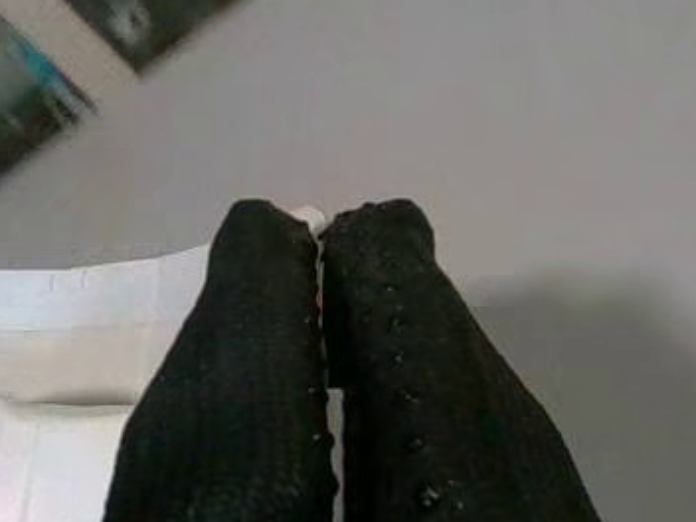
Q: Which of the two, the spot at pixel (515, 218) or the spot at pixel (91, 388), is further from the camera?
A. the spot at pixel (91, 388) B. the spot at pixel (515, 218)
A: B
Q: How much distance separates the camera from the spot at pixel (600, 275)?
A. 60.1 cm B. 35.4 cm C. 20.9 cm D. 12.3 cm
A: C
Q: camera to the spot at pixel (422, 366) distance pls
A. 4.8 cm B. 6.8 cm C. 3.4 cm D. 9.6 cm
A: B
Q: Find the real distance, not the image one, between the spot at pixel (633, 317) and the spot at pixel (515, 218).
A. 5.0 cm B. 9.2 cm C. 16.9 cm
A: A
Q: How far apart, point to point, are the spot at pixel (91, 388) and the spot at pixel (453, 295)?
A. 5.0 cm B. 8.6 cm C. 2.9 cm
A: B
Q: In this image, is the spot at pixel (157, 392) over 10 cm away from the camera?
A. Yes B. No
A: B
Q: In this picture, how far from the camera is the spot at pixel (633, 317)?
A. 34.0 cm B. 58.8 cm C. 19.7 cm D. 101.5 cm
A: C
